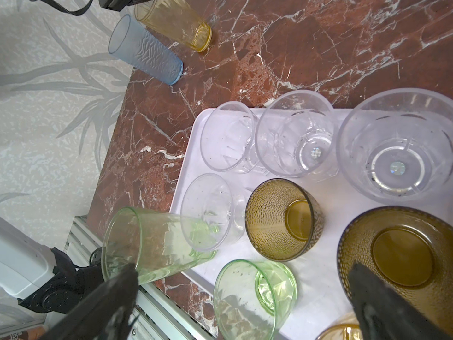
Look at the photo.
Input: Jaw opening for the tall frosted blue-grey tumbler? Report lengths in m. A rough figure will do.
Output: 0.07 meters
